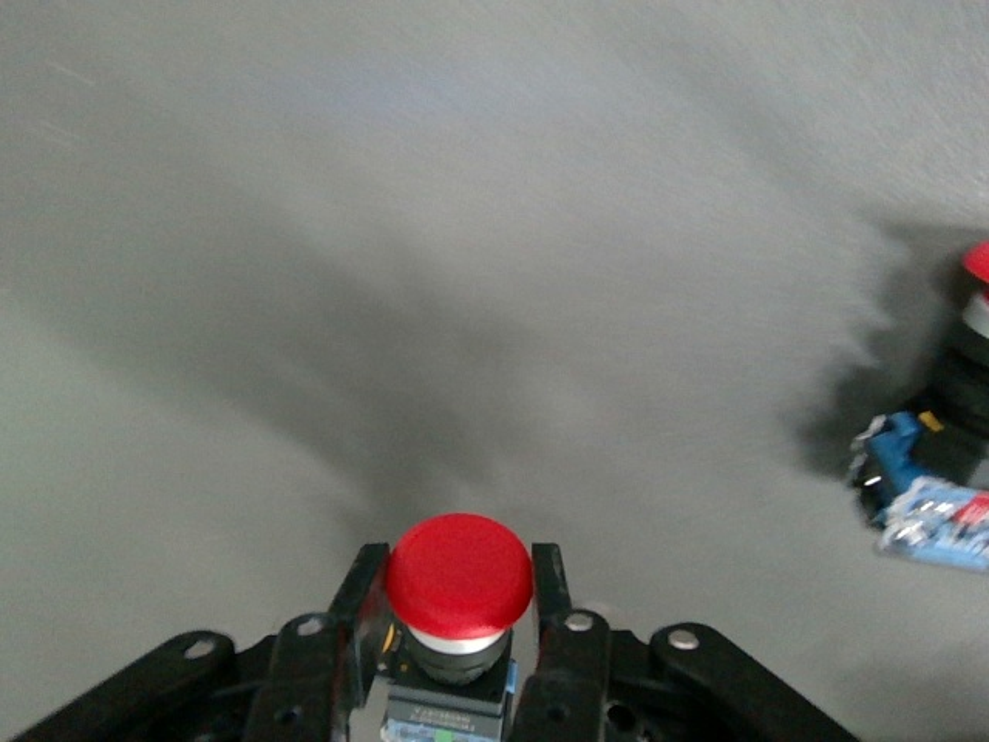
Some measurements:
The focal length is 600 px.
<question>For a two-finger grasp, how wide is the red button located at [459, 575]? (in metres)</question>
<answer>0.033 metres</answer>
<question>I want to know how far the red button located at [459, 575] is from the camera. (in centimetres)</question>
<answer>13.5 centimetres</answer>
